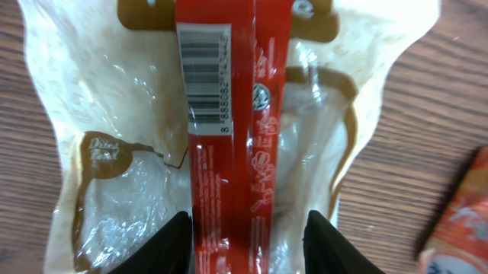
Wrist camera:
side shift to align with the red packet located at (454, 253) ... 100 millimeters right
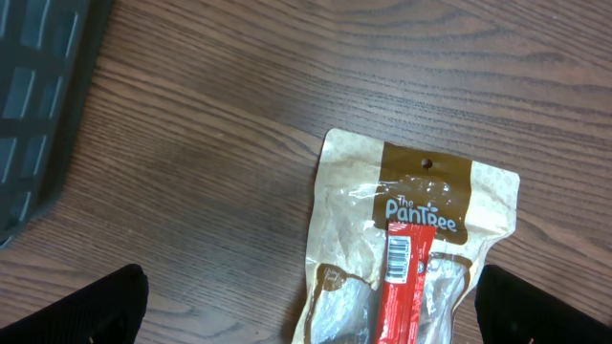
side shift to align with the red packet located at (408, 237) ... 71 millimeters right
